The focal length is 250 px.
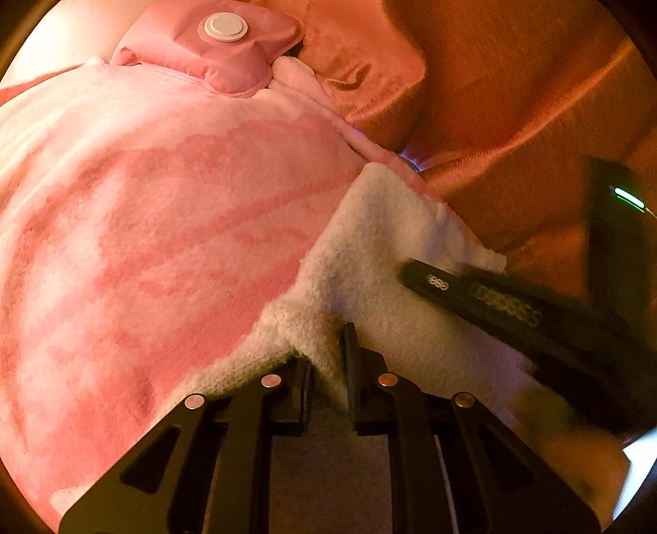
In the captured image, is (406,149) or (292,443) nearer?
(292,443)

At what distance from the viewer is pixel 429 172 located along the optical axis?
0.273 m

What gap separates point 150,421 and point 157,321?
4.6cm

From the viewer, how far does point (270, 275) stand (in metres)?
0.143

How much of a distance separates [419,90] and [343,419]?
294 millimetres

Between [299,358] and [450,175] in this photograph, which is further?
[450,175]

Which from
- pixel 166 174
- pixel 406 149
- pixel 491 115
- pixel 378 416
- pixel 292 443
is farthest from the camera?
pixel 406 149

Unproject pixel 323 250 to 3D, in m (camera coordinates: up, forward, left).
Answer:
(0.011, 0.138, 0.002)

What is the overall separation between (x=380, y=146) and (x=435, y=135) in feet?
0.231

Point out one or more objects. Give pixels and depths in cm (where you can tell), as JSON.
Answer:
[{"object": "orange plush cover", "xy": [513, 102]}, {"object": "white knit garment", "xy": [390, 246], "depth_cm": 16.8}, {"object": "white round cap", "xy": [226, 26]}, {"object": "pink patterned blanket", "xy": [164, 229], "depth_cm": 11.7}]

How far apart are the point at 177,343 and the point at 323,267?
81 mm

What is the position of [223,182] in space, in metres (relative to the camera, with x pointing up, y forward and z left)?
(0.062, 0.159, 0.073)

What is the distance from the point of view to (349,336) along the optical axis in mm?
109

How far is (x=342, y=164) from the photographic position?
244 mm

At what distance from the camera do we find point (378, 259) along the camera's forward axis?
0.520 feet

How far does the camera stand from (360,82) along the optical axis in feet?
0.748

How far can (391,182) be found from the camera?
0.592ft

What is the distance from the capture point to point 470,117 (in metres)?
0.211
